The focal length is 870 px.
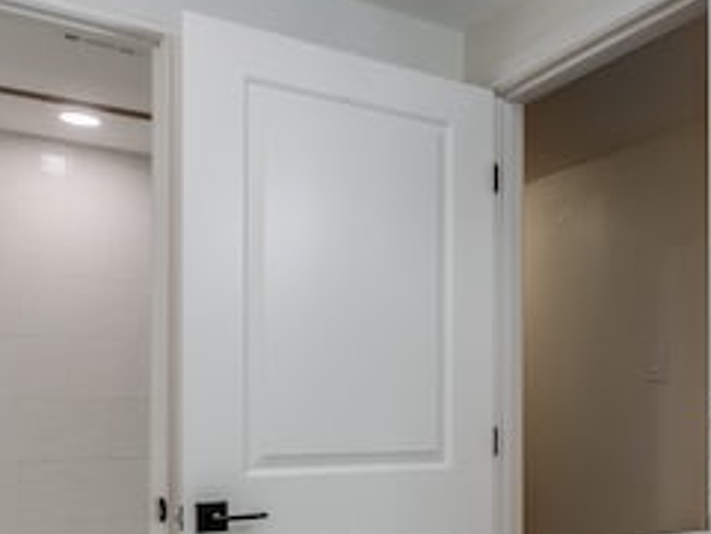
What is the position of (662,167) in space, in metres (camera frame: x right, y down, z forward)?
(1.29, -0.42, 3.59)

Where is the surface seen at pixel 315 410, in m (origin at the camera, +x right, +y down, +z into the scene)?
(-0.09, 0.35, 2.15)

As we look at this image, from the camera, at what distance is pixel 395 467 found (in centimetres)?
222

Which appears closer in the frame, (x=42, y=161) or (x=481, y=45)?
(x=481, y=45)

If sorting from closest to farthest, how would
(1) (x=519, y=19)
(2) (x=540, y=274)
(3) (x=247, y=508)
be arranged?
(3) (x=247, y=508) < (1) (x=519, y=19) < (2) (x=540, y=274)

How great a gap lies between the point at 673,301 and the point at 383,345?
1.72m

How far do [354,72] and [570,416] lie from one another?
2334mm

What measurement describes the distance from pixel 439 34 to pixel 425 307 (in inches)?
33.9

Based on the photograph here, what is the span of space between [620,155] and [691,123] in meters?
0.47

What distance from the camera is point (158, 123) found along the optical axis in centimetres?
226

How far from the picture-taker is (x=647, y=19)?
2000 millimetres

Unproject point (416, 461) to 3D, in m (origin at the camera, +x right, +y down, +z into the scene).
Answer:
(0.16, 0.51, 2.25)

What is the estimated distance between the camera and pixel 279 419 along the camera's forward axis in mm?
2109

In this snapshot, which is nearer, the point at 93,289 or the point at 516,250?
the point at 516,250

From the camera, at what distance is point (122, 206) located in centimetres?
405

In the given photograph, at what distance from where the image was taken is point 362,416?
220 cm

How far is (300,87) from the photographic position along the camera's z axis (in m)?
2.24

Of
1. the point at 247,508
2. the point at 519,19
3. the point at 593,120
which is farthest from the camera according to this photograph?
the point at 593,120

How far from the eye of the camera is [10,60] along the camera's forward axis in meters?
3.11

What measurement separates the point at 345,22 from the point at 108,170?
182 centimetres

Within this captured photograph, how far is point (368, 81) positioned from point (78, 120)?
5.55ft

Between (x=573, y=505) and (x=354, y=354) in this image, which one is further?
(x=573, y=505)

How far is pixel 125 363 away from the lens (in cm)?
396
